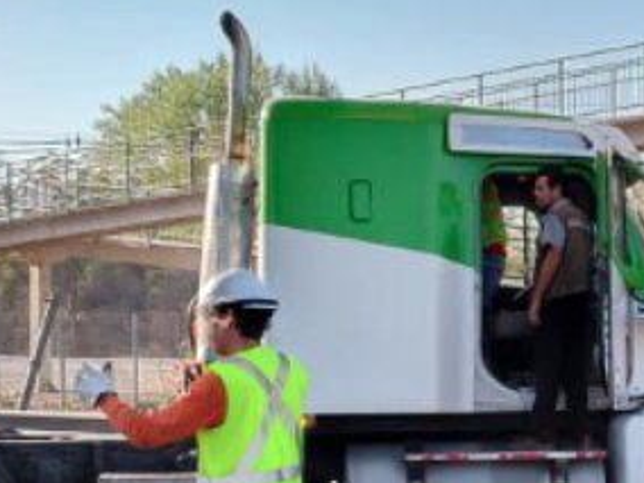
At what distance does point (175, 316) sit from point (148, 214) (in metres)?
5.53

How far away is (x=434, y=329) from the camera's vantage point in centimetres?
818

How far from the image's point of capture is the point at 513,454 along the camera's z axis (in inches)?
323

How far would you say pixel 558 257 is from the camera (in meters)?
8.26

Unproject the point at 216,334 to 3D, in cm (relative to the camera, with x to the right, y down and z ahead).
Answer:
(-38, 34, 539)

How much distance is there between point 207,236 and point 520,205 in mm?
1878

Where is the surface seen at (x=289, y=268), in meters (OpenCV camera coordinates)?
(-0.18, 0.15, 8.14)

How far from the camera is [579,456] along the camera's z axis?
8.26 metres

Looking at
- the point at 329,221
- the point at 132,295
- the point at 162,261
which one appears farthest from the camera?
the point at 132,295

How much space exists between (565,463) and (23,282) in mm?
61612

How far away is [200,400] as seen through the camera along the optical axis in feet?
16.9

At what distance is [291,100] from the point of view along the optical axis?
831 cm

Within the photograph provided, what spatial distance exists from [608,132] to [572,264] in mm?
847

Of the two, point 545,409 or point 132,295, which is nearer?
point 545,409

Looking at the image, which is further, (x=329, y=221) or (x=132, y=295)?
(x=132, y=295)

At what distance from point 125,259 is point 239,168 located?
34.2m

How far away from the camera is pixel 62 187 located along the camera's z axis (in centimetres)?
3893

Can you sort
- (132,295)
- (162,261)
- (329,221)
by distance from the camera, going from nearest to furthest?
(329,221) < (162,261) < (132,295)

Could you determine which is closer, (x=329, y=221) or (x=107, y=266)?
(x=329, y=221)

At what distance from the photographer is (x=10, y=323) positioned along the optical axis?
197 feet

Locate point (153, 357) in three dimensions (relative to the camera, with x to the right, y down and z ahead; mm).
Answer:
(-3529, 2442, 31148)

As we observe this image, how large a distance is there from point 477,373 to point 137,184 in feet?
98.3

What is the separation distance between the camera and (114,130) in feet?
236
